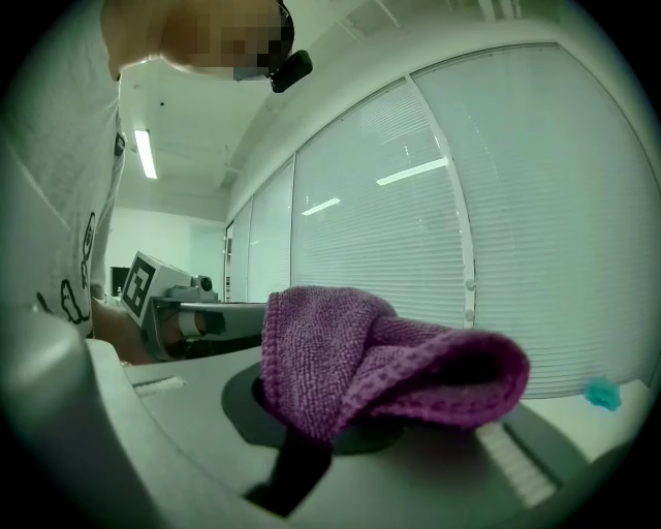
Q1. From the camera, how far is the spot at pixel (x=402, y=195), in m? Digits only.
A1. 0.66

Q2. Where along the depth axis is the spot at pixel (x=188, y=222), counting from the camera, in m? Digits only.
A2. 2.92

Q3. Is the spot at pixel (x=239, y=224) nearer to the point the photo was taken from than the spot at pixel (x=418, y=185)? Answer yes or no.
A3. No.

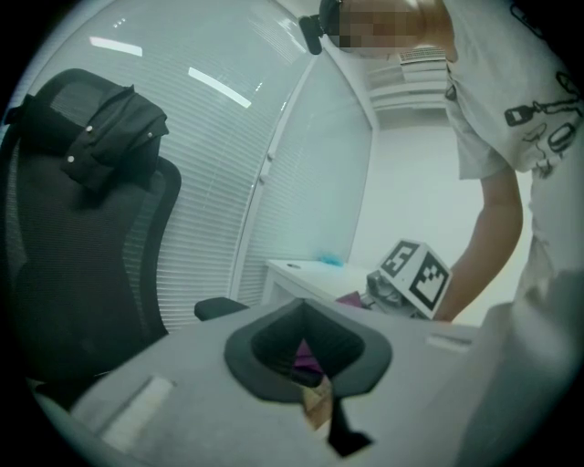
Q4. From the camera, how far is the spot at pixel (x=188, y=178), in m? Digits only.
A4. 0.37

Q5. Where along the depth axis is the spot at pixel (x=364, y=260), counting from the camera, in m? Digits only.
A5. 1.29

Q6. Is the spot at pixel (x=401, y=276) nearer to the point the photo was taken from than the spot at pixel (x=359, y=220)? Answer yes or no.
A6. Yes.

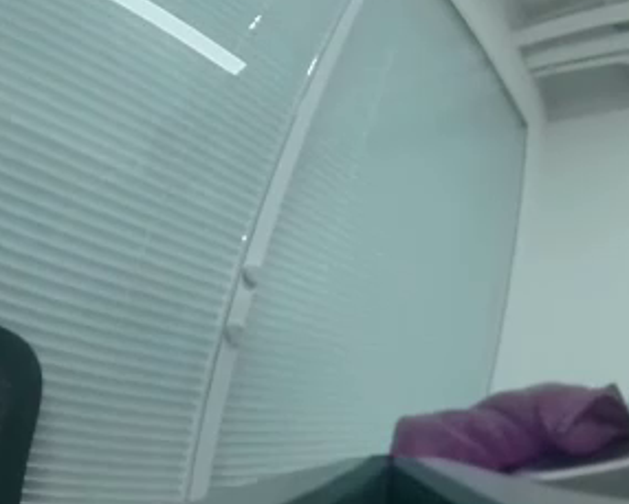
Q7. From the camera, how far is the spot at pixel (x=487, y=287), in m? Digits only.
A7. 1.14

Q8. Where along the depth axis is the spot at pixel (x=300, y=348), counting from the camera, in m? Digits only.
A8. 0.68

Q9. Is the spot at pixel (x=583, y=199) nearer to the point the photo was taken from than the spot at pixel (x=414, y=56)? Answer yes or no.
A9. No.

